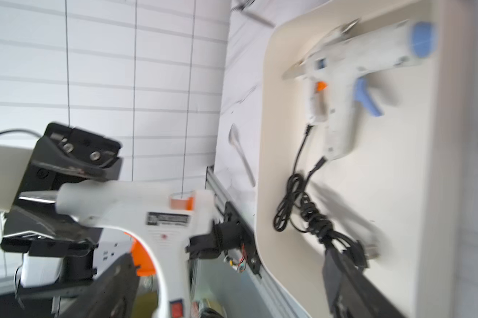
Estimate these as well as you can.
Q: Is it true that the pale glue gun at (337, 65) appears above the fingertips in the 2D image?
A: yes
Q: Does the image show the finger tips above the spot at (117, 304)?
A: yes
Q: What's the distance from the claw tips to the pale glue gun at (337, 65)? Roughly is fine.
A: about 11 inches
